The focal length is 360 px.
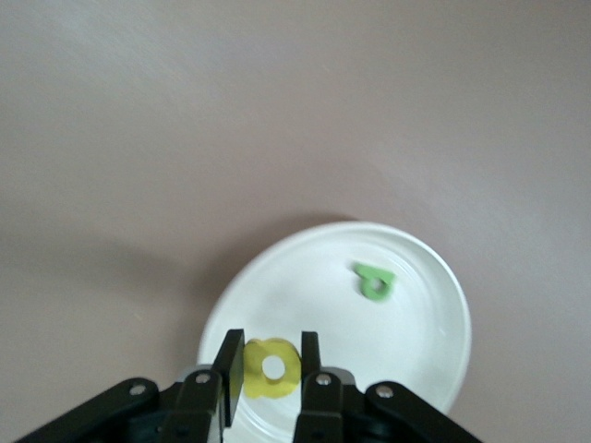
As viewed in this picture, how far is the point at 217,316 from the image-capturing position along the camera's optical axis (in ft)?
0.730

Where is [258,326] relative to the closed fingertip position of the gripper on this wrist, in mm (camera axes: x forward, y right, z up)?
(85, -17, -12)

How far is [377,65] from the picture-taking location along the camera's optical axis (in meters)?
0.243

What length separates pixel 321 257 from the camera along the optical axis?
0.820 ft

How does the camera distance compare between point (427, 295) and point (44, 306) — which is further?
point (427, 295)

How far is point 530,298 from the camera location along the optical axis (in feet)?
1.010

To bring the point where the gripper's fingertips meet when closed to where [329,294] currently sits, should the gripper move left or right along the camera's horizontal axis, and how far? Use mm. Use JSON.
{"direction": "right", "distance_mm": 33}

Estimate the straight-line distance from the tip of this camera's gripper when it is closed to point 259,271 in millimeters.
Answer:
73

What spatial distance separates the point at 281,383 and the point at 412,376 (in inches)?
6.76

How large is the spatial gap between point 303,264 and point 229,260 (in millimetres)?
50

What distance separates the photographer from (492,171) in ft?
0.912

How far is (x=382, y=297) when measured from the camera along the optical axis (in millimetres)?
268

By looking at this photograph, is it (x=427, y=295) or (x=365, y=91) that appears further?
(x=427, y=295)

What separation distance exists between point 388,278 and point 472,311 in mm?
90

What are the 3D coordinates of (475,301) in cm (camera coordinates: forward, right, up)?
(29.5, 14.7, -6.5)

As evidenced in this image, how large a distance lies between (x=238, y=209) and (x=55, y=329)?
0.457ft

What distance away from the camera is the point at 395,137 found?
0.255 meters

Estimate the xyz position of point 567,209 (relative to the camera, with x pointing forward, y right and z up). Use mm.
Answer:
(301, 229, 12)

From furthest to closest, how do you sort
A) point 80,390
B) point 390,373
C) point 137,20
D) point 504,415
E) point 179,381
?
point 504,415 → point 390,373 → point 80,390 → point 137,20 → point 179,381

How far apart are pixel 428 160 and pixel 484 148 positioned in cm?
4.8

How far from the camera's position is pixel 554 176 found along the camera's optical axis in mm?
292

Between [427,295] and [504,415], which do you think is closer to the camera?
[427,295]

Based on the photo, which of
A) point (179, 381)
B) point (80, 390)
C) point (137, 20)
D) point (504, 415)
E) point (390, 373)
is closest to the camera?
point (179, 381)

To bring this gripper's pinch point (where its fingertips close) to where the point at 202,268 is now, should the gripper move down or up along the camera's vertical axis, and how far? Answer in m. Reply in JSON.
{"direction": "up", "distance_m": 0.029}

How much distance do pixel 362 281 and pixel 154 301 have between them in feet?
0.476

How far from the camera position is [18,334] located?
0.221 meters

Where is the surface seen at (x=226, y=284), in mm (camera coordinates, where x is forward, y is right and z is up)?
(245, -49, -42)
